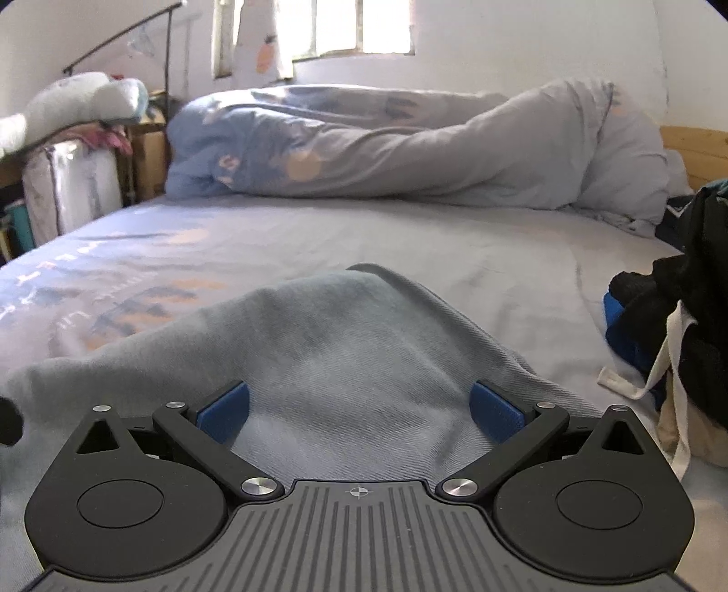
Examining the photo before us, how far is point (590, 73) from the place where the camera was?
0.795m

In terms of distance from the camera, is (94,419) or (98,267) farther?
(98,267)

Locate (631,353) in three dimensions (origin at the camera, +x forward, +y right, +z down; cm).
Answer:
(19.7, 20.5, 3.6)

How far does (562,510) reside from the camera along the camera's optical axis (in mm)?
44

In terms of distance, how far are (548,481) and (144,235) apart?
0.658 meters

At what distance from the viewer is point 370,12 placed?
1.006 m

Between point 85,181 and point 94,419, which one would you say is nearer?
point 94,419

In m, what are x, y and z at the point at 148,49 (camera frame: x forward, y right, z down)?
(1.076, -1.033, -1.253)

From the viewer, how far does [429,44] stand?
0.962 metres

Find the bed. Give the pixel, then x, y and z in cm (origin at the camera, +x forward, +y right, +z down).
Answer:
[410, 237], at (45.3, 6.9, -9.2)

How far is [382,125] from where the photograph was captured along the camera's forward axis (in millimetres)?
770

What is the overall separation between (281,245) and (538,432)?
398mm

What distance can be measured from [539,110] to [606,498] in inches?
31.25

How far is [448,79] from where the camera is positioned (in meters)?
1.002

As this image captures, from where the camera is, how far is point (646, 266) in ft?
1.307

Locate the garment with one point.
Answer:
[328,346]

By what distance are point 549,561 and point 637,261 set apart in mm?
574

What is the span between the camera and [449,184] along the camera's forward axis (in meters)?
0.649

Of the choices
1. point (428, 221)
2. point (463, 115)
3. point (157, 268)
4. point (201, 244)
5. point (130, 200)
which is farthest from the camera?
point (130, 200)
